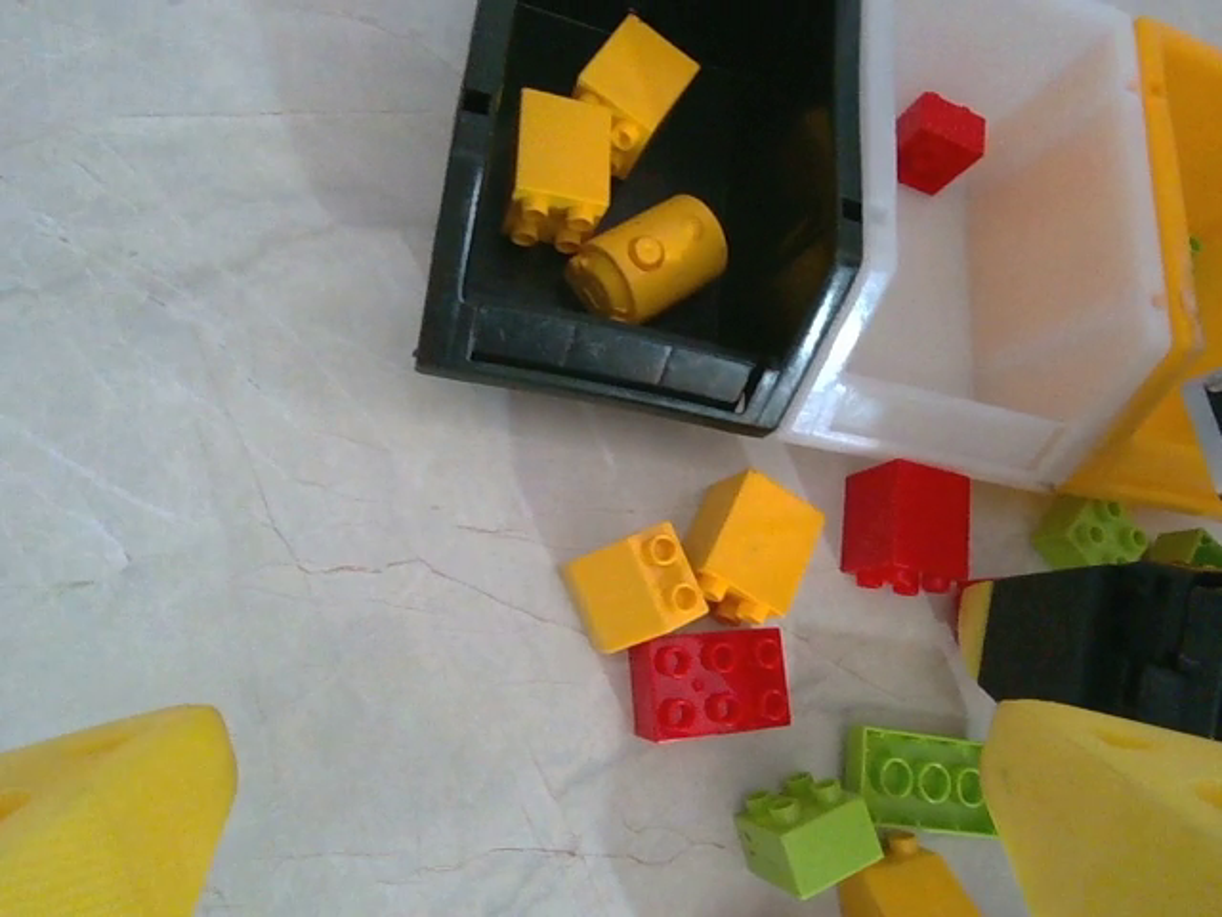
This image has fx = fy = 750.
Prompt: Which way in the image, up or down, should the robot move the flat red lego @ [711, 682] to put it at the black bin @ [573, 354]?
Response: up

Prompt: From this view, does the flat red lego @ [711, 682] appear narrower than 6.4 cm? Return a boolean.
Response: true

